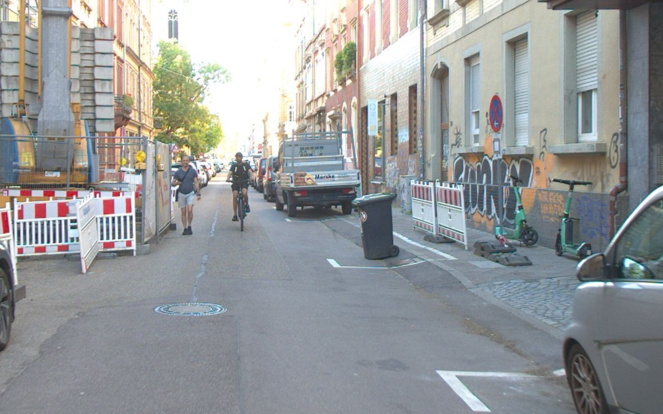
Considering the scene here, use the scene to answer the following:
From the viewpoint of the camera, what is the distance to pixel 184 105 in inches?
3079

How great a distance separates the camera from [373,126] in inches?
1148

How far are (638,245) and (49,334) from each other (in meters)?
5.46

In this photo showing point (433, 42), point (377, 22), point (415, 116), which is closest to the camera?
point (433, 42)

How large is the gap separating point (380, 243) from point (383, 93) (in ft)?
53.8

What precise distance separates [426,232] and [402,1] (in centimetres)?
1135

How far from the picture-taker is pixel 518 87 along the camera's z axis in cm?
1672

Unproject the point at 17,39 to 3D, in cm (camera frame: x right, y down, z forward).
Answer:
(-681, -347, 1741)

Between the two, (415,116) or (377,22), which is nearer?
(415,116)

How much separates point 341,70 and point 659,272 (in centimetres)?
3588

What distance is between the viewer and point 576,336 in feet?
17.2

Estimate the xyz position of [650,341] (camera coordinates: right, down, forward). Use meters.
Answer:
(1.60, 0.64, 4.27)

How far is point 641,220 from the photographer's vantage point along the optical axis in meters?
4.48

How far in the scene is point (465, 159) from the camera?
19.9 meters

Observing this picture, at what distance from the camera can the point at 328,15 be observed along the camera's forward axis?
46.7 meters

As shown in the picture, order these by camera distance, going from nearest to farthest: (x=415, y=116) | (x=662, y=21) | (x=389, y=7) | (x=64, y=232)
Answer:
1. (x=662, y=21)
2. (x=64, y=232)
3. (x=415, y=116)
4. (x=389, y=7)

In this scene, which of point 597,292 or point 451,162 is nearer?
point 597,292

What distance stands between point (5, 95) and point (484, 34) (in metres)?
10.5

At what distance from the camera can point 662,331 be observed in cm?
417

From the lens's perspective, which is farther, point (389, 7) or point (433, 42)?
point (389, 7)

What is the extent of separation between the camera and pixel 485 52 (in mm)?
18219

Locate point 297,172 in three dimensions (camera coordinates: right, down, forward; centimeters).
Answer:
(-100, -95, 2401)

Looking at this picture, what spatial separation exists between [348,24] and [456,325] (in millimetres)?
31876
